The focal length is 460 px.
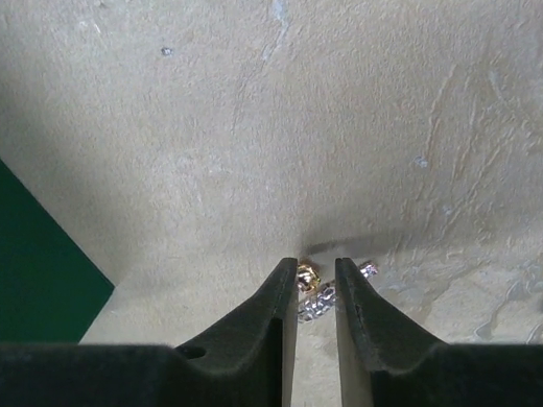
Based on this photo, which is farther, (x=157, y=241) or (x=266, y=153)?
(x=157, y=241)

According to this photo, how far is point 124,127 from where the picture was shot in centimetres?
14.4

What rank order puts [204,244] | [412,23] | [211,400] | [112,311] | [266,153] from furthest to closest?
[112,311], [204,244], [266,153], [412,23], [211,400]

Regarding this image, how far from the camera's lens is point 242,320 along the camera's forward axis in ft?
0.303

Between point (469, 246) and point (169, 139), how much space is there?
0.338 feet

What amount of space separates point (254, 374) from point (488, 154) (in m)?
0.104

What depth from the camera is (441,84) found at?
12.2cm

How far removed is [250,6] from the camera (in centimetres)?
12.1

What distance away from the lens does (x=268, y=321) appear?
90 millimetres

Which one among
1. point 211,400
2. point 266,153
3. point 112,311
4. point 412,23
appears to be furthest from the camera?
point 112,311

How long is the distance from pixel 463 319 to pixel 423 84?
91 millimetres

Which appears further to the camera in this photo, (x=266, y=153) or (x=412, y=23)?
(x=266, y=153)

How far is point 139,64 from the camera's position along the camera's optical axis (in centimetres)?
13.4

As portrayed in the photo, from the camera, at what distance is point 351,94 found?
12.8 centimetres

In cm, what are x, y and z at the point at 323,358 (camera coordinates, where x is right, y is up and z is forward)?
(2.1, -6.3, 18.2)

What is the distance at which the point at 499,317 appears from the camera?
0.520 ft

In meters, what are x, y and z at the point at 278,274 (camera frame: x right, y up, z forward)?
(0.002, -0.020, 0.125)

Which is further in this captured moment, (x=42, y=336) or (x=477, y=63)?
(x=42, y=336)

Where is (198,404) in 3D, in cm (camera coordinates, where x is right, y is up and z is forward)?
(-0.7, -1.9, 4.2)

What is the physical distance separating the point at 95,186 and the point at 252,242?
5.5 cm

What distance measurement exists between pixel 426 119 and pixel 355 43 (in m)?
0.030

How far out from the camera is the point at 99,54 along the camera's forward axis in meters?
0.134
